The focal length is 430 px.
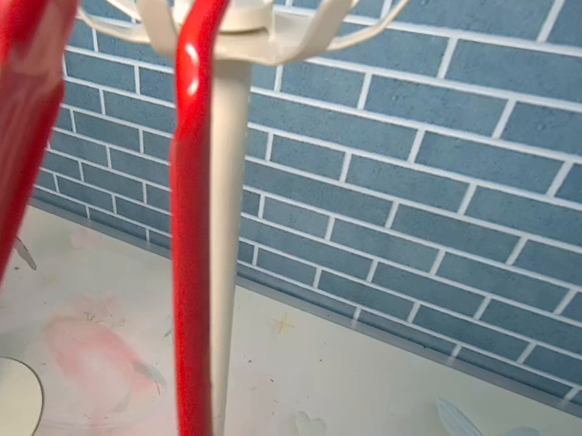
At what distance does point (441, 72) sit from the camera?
0.454 m

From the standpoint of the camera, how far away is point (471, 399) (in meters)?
0.559

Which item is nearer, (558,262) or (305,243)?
(558,262)

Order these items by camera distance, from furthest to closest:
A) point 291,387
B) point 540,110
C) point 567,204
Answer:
point 291,387, point 567,204, point 540,110

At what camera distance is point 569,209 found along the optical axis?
0.475m

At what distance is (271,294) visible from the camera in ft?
2.077

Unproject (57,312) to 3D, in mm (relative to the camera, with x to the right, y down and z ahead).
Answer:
(-310, 118, 517)

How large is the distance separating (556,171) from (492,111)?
0.252 ft

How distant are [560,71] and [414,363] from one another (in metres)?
0.331

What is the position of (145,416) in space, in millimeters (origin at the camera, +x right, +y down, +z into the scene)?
(-159, 205, 443)

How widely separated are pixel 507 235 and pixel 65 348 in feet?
1.672

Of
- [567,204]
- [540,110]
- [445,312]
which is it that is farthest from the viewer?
[445,312]

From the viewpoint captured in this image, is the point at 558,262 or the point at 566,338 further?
the point at 566,338

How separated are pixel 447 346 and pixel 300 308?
0.185m

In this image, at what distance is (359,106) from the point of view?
19.37 inches

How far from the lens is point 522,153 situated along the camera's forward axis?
1.525 ft

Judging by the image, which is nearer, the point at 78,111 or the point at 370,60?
the point at 370,60

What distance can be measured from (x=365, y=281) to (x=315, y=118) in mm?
211

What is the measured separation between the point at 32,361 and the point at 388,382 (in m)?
0.431

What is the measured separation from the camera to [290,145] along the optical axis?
54.0cm

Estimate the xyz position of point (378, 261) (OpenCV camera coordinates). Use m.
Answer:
(0.102, 0.051, 0.575)

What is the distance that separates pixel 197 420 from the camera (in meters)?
0.067

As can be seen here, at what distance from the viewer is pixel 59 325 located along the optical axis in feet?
1.655
